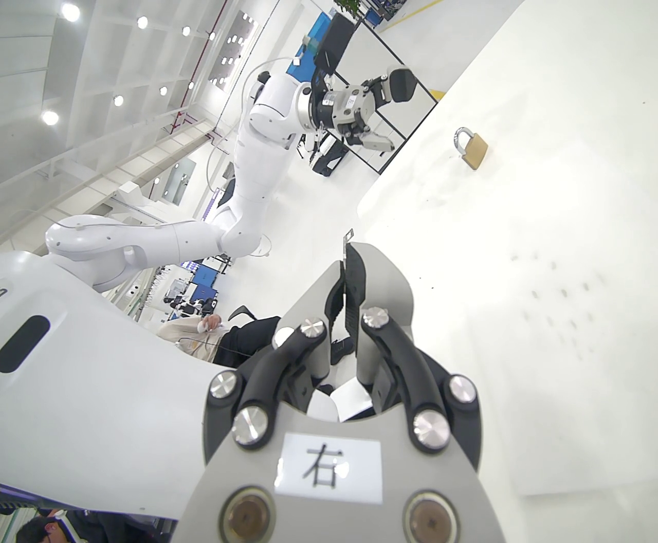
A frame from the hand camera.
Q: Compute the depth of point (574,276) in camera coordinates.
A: 215 mm
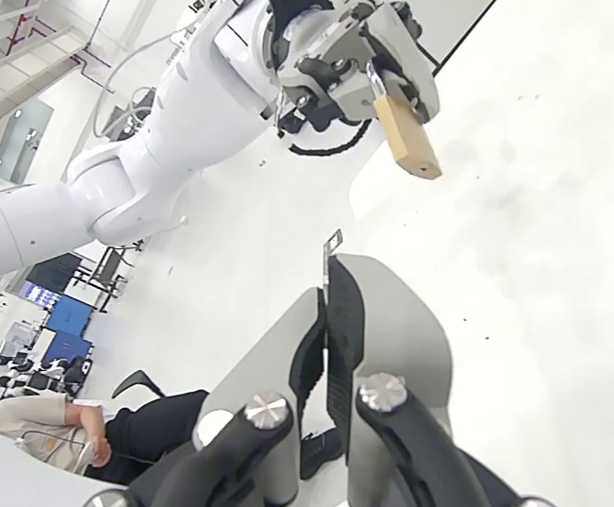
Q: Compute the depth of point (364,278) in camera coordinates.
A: 111 mm
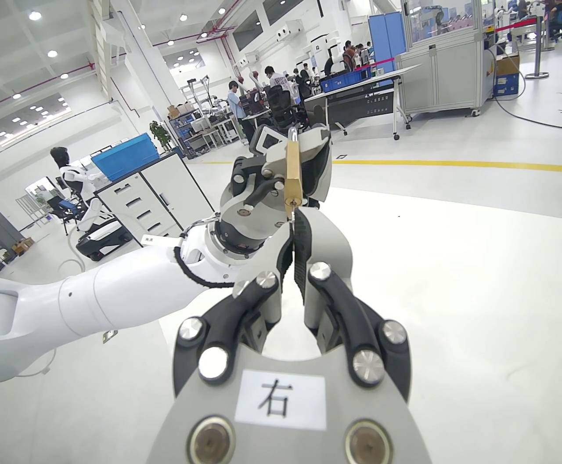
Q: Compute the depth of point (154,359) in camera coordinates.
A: 1350 mm
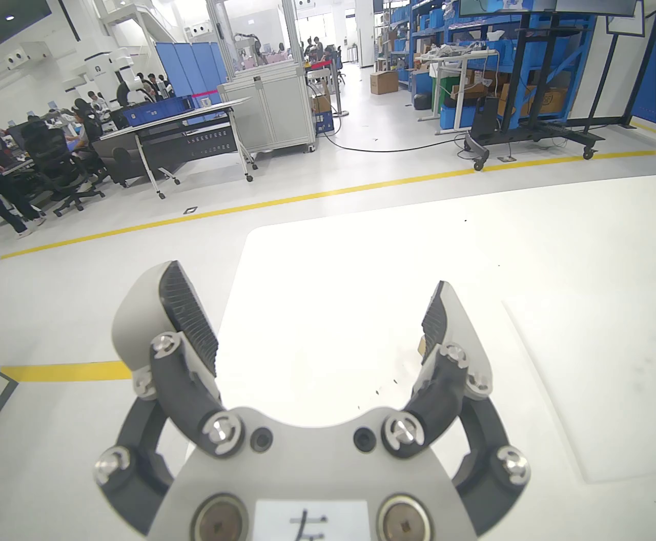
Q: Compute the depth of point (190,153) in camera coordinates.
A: 2536 mm
